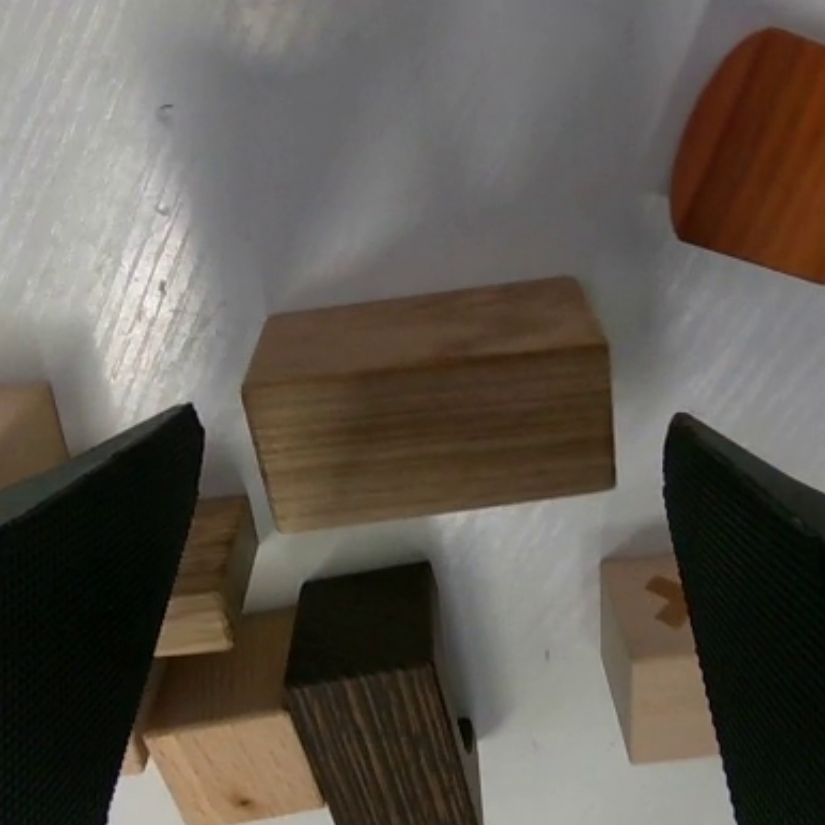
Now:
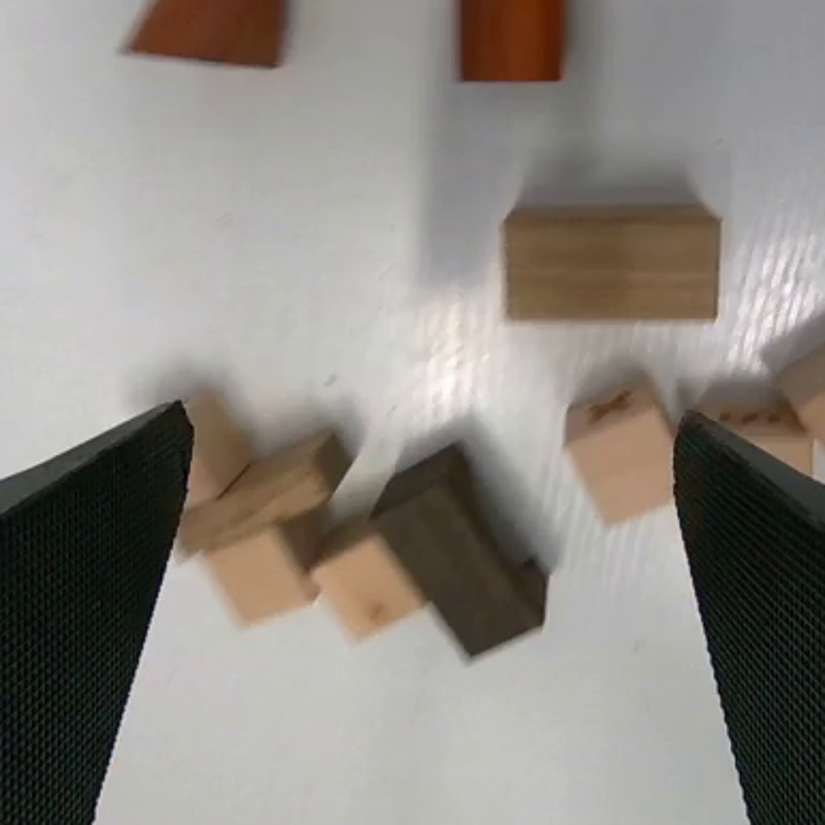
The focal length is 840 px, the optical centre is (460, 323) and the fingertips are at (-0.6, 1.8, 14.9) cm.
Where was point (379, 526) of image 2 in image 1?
[290, 702]
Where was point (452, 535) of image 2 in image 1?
[406, 732]
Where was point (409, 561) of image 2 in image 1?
[319, 753]
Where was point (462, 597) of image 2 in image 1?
[384, 807]
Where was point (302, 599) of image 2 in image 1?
[135, 761]
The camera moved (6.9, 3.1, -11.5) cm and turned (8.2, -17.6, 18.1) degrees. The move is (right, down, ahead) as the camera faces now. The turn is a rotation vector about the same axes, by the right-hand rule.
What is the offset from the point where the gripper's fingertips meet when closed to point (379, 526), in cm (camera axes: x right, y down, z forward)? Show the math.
Same point in image 1: (290, 702)
Lens distortion: small
Corrected for the turn = (290, 702) rotated by (-8.2, 17.6, -18.1) degrees = (702, 856)
Shift in y = 856 − 526 = 330 px
Pixels from centre = 856 − 323 = 533 px
Depth = (focal length × move down − pixels from centre × move ahead) ÷ shift = (840 × 3.1 − 533 × (-11.5)) ÷ 330 = (2604 − (-6129.5)) ÷ 330 = 8733.5 ÷ 330 = 26.5 cm
Right of the camera = (x − centre x) × depth ÷ focal length = (379 − 460) × 26.5 ÷ 840 = -2.6 cm
Down from the camera = (y − centre y) × depth ÷ focal length = (526 − 323) × 26.5 ÷ 840 = 6.4 cm
From the fingertips = (right, down, depth) − fingertips = (-2.6, 6.4, 26.5) − (-0.6, 1.8, 14.9) = (-2.0, 4.6, 11.6) cm
Between the fingers? no
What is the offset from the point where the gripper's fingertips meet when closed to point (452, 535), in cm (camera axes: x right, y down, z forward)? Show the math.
Same point in image 1: (406, 732)
Lens distortion: small
Corrected for the turn = (406, 732) rotated by (-8.2, 17.6, -18.1) degrees = (844, 872)
Shift in x = 844 − 452 = 392 px
Pixels from centre = 844 − 460 = 384 px
Depth = (focal length × move right − pixels from centre × move ahead) ÷ shift = (840 × 6.9 − 384 × (-11.5)) ÷ 392 = (5796 − (-4416)) ÷ 392 = 10212 ÷ 392 = 26.1 cm
Right of the camera = (x − centre x) × depth ÷ focal length = (452 − 460) × 26.1 ÷ 840 = -0.2 cm
Down from the camera = (y − centre y) × depth ÷ focal length = (535 − 323) × 26.1 ÷ 840 = 6.6 cm
From the fingertips = (right, down, depth) − fingertips = (-0.2, 6.6, 26.1) − (-0.6, 1.8, 14.9) = (0.4, 4.8, 11.2) cm
Between the fingers? no
